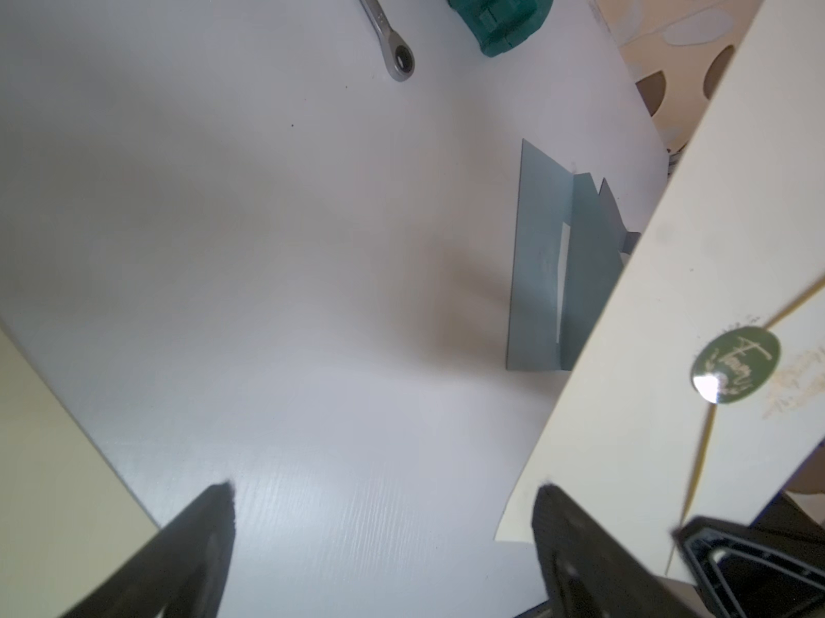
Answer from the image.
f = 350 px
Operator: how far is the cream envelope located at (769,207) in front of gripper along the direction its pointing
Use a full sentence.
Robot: The along-axis distance from the fingertips to the cream envelope located at (769,207) works out to 5.9 centimeters.
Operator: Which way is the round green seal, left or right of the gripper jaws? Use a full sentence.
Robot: Horizontally, the round green seal is offset from the gripper to the right.
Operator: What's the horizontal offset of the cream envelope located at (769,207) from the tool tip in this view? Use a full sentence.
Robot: The arm's lateral step to align the jaws with the cream envelope located at (769,207) is 13.3 centimeters right.
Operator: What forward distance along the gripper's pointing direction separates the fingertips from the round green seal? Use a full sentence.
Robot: The forward offset of the round green seal from the gripper's fingertips along the gripper's pointing direction is 5.3 centimeters.
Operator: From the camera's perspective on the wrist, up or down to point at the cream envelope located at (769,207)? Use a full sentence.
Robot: In image space, the end effector points at the cream envelope located at (769,207) after moving up.
